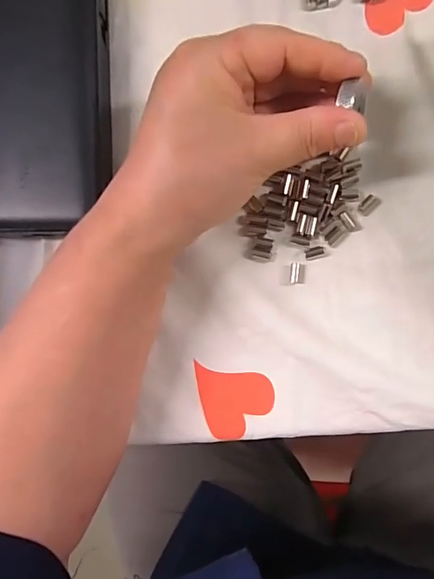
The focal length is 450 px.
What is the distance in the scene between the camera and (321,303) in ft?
0.800

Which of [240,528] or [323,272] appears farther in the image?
[240,528]

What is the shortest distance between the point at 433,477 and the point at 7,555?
348 millimetres

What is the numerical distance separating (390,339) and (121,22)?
22.8 centimetres

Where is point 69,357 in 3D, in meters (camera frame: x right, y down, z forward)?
(-0.064, 0.031, 0.202)

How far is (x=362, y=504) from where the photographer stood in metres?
0.424

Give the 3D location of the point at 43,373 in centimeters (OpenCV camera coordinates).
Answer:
(-7.5, 3.8, 20.3)

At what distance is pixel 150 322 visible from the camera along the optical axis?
229 mm

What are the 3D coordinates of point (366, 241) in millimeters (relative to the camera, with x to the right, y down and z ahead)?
(83, -26, 243)

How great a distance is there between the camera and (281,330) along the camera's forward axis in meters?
0.243

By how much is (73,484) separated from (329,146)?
0.195 metres

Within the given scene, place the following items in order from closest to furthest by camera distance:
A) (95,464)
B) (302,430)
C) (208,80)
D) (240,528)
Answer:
(208,80), (95,464), (302,430), (240,528)

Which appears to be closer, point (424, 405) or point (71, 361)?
point (71, 361)

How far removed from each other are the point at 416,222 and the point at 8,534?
249mm

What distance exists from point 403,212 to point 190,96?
12.7 cm

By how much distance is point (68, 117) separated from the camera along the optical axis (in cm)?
25.1

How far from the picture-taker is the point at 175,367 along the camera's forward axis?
254 mm

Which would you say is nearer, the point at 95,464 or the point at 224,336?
the point at 95,464

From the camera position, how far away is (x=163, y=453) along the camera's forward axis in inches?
17.82

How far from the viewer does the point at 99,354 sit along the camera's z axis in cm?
20.4

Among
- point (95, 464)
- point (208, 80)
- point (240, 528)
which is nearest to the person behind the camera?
point (208, 80)

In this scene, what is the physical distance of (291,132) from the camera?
196mm

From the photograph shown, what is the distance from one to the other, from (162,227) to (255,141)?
2.12 inches
